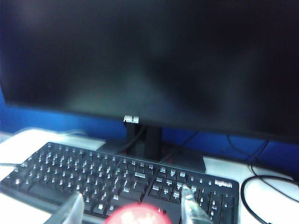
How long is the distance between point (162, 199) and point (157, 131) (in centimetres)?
13.4

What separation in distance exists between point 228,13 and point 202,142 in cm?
32.4

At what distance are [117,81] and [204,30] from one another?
161 millimetres

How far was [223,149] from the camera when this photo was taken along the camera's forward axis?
51.7 cm

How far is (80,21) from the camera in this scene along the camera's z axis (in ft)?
1.111

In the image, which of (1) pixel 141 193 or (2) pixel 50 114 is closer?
(1) pixel 141 193

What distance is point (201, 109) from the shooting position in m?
0.340

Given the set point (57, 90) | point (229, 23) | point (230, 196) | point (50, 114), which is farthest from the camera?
point (50, 114)

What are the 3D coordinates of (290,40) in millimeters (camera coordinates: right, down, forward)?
(171, -87, 263)

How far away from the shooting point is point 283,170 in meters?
0.479

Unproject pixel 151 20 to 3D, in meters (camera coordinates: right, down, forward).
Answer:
(-0.002, -0.130, 0.305)

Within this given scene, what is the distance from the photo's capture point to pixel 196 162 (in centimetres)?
48.5

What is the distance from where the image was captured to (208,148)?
0.526 m

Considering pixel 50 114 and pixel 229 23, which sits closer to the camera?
pixel 229 23

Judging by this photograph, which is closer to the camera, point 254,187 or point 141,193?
point 141,193

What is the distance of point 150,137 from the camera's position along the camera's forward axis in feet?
1.449

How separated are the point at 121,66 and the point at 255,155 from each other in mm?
375

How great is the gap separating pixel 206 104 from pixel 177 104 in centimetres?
4.6

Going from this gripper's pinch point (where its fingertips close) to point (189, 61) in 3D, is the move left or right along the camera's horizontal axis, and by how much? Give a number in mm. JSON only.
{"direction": "right", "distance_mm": 64}

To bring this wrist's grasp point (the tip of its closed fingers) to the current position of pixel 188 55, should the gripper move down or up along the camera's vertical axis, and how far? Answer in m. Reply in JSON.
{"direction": "up", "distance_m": 0.119}

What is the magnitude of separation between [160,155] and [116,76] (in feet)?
0.679

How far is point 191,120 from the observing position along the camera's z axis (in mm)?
353

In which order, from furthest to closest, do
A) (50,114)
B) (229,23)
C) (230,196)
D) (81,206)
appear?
(50,114) → (230,196) → (229,23) → (81,206)

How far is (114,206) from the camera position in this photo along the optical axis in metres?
0.355

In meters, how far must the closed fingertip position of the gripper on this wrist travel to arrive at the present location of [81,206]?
0.024

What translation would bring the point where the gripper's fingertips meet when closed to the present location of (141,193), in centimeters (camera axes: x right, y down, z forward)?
(-1.0, 10.7, 27.8)

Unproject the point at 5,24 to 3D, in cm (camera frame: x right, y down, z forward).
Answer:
(-26.5, -15.8, 38.4)
